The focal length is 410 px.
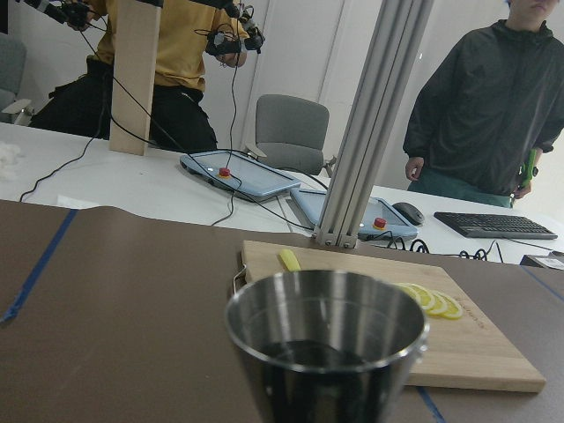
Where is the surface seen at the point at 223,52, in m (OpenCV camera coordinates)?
(-0.170, -0.464, 1.178)

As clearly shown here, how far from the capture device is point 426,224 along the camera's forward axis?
120.3cm

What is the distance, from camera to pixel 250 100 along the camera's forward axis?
2438 mm

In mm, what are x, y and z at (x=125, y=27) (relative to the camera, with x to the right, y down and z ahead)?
(-396, -469, 1031)

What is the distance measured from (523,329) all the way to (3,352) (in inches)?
24.69

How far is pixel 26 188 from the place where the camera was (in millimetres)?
831

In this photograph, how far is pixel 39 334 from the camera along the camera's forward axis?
36.9cm

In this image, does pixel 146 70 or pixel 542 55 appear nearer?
pixel 146 70

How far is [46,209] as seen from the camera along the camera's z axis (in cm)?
56.7

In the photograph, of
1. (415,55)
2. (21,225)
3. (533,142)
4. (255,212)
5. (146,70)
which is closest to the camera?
(21,225)

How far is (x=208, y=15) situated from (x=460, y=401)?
4.740 ft

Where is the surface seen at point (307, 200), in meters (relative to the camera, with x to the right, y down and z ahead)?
(0.064, -0.035, 1.066)

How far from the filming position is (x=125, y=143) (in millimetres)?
1145

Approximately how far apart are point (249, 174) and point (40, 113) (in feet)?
2.38

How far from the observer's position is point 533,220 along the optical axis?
1.51 metres

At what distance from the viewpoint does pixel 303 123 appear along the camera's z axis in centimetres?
220.1

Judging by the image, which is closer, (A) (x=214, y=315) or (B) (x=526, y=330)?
(A) (x=214, y=315)

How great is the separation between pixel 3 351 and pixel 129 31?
2.999 feet

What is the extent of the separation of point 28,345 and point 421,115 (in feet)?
5.84

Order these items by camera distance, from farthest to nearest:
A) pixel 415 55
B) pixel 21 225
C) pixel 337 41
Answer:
pixel 337 41 → pixel 415 55 → pixel 21 225

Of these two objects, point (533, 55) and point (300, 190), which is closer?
point (300, 190)

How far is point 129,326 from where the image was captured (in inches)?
15.91

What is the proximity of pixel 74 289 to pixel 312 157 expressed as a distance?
1.89 meters
